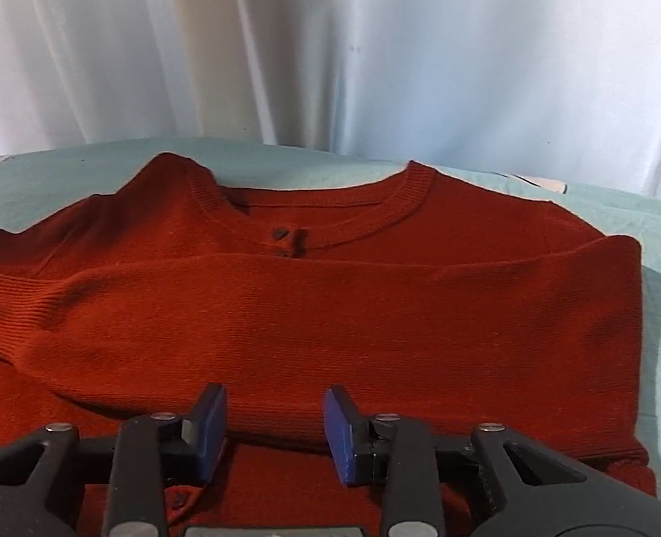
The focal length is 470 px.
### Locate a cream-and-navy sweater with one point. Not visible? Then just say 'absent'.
absent

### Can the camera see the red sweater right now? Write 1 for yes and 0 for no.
1

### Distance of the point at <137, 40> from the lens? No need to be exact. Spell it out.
Four hundred three millimetres.

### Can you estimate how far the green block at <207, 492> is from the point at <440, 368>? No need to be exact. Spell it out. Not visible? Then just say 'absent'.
absent

